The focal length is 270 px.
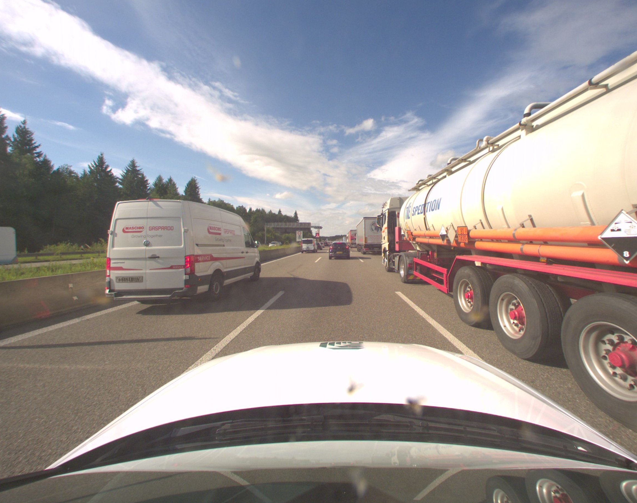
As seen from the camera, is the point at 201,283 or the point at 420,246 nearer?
the point at 201,283

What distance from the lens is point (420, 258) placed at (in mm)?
8003

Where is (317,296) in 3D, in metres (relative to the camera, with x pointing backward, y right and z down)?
(-7.45, 0.01, 1.23)

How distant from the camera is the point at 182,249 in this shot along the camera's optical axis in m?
5.96

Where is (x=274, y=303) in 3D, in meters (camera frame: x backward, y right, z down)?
(-6.82, -1.07, 1.28)

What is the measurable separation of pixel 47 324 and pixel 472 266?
320 inches

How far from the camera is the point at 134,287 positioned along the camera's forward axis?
579cm

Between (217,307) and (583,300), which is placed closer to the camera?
(583,300)

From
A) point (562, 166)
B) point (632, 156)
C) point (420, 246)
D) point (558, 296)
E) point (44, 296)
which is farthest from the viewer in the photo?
point (420, 246)

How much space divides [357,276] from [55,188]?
247ft

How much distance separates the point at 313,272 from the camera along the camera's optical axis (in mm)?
13562

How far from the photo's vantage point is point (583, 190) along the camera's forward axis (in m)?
2.45

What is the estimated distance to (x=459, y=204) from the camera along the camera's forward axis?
5.15 meters

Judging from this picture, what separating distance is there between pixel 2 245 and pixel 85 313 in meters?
15.6

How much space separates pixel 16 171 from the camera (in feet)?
169

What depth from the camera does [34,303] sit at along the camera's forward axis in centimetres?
634

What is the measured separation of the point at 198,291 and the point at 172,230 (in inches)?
58.1

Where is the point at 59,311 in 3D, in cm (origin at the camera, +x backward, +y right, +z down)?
(-674, -596, 136)

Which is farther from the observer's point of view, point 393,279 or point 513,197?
point 393,279

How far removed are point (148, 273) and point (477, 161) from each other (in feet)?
22.8

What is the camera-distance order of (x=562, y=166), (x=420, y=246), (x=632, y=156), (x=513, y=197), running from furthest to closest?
(x=420, y=246) → (x=513, y=197) → (x=562, y=166) → (x=632, y=156)

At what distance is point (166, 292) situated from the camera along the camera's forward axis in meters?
5.70

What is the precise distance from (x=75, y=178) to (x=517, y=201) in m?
85.1
